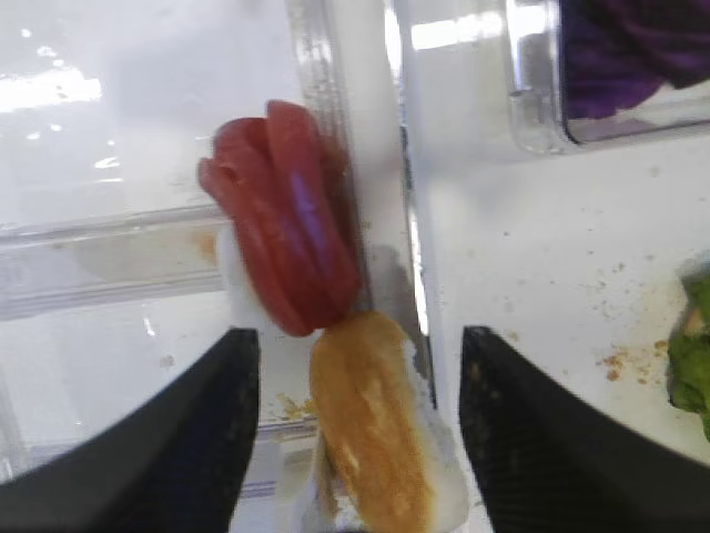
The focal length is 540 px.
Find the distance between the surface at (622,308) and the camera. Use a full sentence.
The z-distance from the camera to the surface at (622,308) is 24 centimeters.
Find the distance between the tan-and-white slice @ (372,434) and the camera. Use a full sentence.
The z-distance from the camera to the tan-and-white slice @ (372,434) is 19 centimeters.
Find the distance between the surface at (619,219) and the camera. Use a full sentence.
The z-distance from the camera to the surface at (619,219) is 23 centimeters.
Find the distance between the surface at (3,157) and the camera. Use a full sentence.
The z-distance from the camera to the surface at (3,157) is 22 centimeters.
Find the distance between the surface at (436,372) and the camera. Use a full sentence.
The z-distance from the camera to the surface at (436,372) is 24 centimeters.
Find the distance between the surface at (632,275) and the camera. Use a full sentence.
The z-distance from the camera to the surface at (632,275) is 23 centimeters.
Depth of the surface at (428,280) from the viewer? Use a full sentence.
Measured from the camera, the surface at (428,280) is 23 centimeters away.
